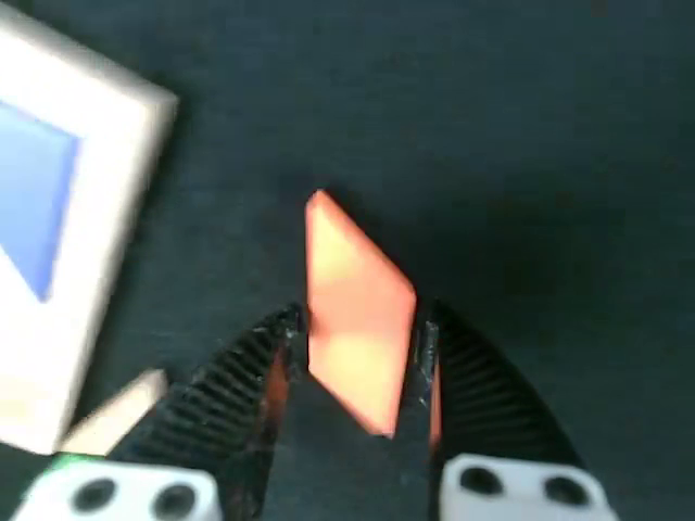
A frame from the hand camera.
1. What distance is the orange parallelogram @ (357,314) from the camera at? Answer in metres.
0.126 metres
2. So how far away from us is the spot at (660,104) in this picture? Answer in metres.
0.109 metres
3. Find the distance between the spot at (150,176) and the camera. Answer in metres.
0.123 metres
4. Along the viewing direction, how far away is the spot at (504,22)? Answer in metres.
0.102 metres
5. Could you estimate how far the spot at (60,166) is from the camera? Answer in metres.
0.112 metres
6. The spot at (327,227) — depth? Answer in metres.
0.115 metres
7. How far is the spot at (150,176) located from the orange parallelogram @ (357,314)? Answer in metres.
0.062 metres
8. How far is the spot at (568,186) from me, looking through this camera? Answer in metres.
0.120 metres
